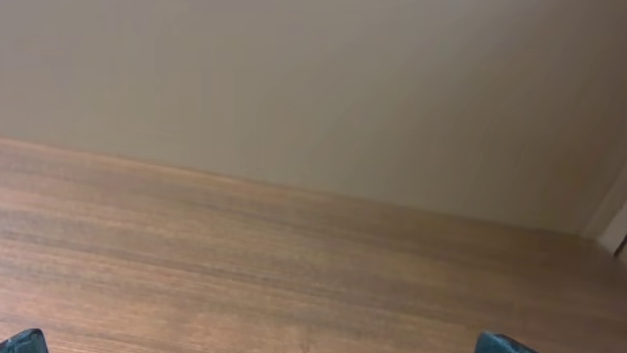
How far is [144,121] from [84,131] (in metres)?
0.09

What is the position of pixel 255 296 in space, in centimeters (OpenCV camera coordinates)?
(-5.3, 10.9, 39.3)

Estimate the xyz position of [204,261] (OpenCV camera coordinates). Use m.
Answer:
(-0.107, 0.083, 0.421)

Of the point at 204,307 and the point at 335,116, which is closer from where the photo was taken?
the point at 204,307

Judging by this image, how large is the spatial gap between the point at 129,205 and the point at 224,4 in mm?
258

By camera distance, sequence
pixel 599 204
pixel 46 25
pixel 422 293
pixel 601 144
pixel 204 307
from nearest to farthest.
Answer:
pixel 204 307, pixel 422 293, pixel 46 25, pixel 601 144, pixel 599 204

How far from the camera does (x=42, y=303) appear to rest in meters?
0.32

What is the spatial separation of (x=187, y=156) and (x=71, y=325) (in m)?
0.32

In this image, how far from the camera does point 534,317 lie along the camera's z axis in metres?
0.47

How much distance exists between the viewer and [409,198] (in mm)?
641

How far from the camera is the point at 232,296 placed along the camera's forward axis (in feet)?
1.26

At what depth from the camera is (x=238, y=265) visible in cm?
42.9

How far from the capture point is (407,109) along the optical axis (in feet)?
1.91

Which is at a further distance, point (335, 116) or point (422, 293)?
point (335, 116)

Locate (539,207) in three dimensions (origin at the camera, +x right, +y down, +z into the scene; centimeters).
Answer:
(31.9, 4.4, 65.4)

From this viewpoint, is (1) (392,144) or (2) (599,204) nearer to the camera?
(1) (392,144)

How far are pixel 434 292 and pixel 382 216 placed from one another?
0.512 ft

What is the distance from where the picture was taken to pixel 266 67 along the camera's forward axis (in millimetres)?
549

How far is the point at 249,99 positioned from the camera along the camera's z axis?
1.856 feet

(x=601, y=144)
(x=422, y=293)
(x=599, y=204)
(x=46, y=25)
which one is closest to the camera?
(x=422, y=293)

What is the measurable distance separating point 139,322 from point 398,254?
0.985 feet

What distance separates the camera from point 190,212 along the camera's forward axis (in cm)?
49.8

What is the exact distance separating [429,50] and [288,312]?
35.6 centimetres
